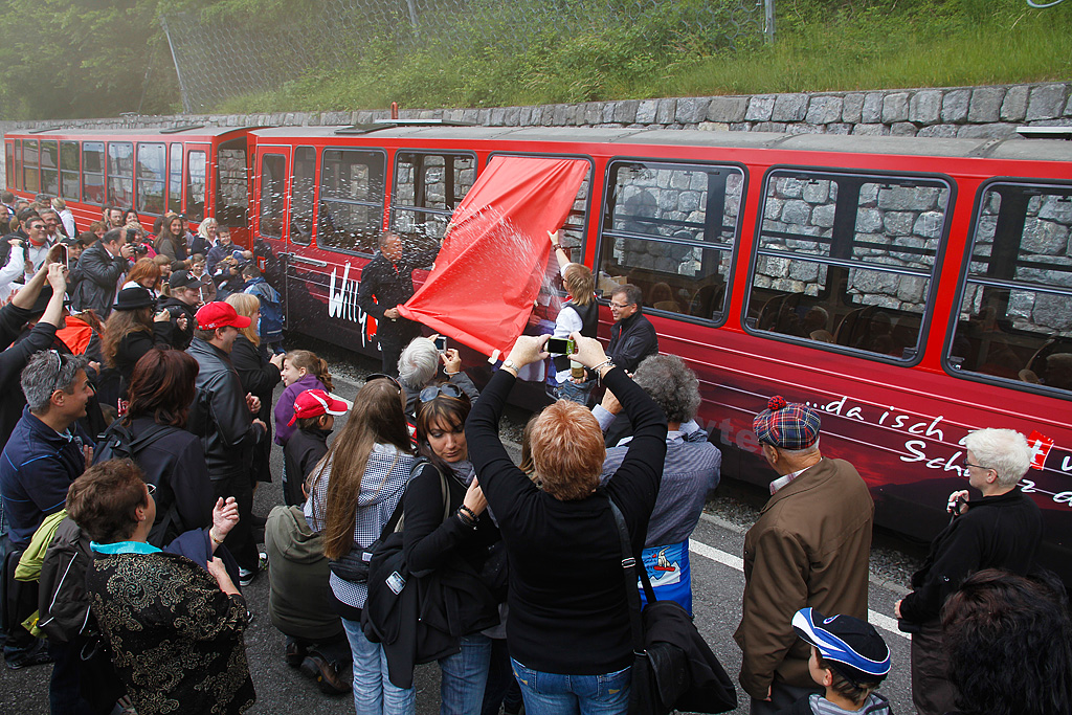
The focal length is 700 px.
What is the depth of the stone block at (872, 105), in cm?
801.2
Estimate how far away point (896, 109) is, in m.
7.83
